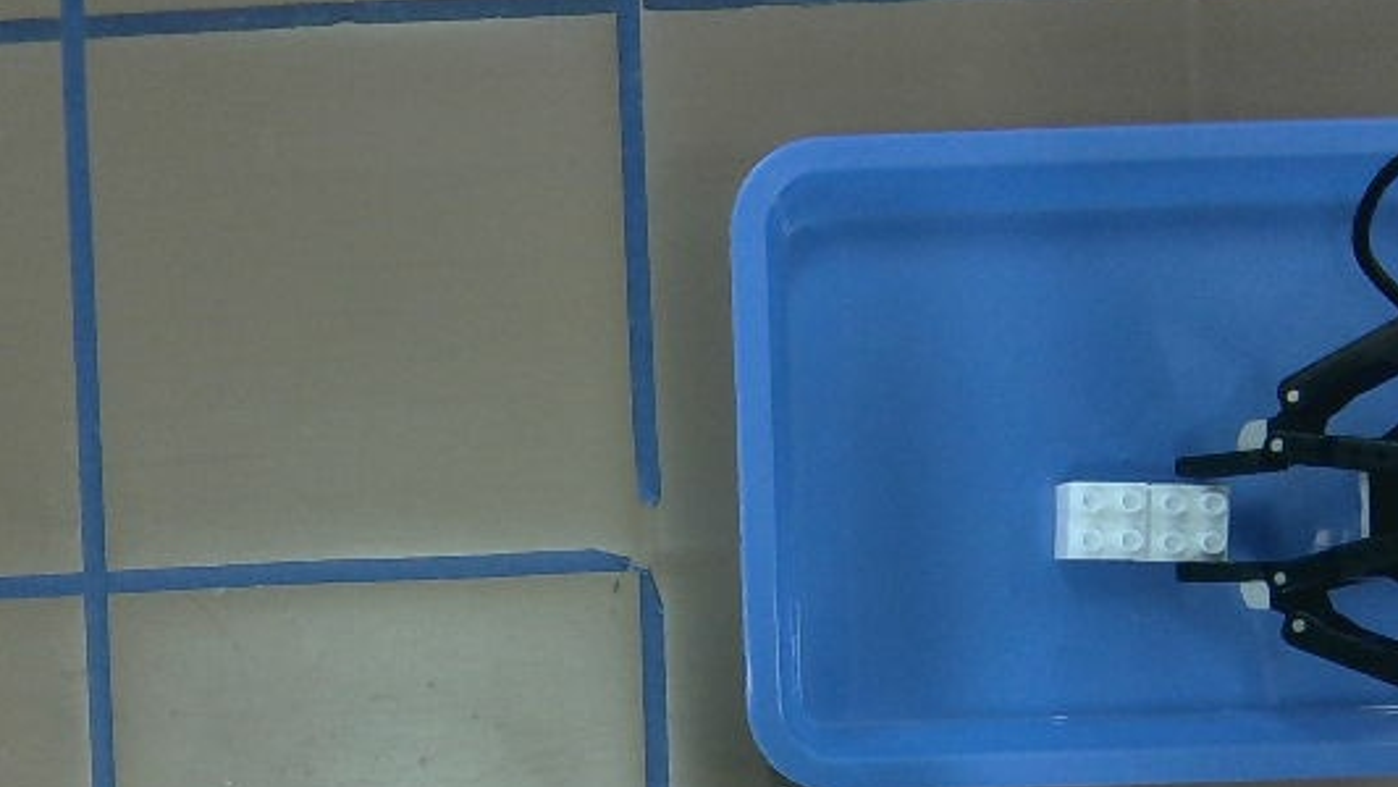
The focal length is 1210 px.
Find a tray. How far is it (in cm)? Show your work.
Pixel: (995, 316)
Opposite edges: (1098, 128), (1119, 784)
Size in the image = sqrt((1119 - 1098)^2 + (784 - 128)^2) = 656 px
Actual size ≈ 26.5 cm
Depth = focal length * actual size / size in the image = 1210 * 26.5 / 656 = 48.9 cm
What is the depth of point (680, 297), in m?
0.525
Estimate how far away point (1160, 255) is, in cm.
51.8
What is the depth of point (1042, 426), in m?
0.520
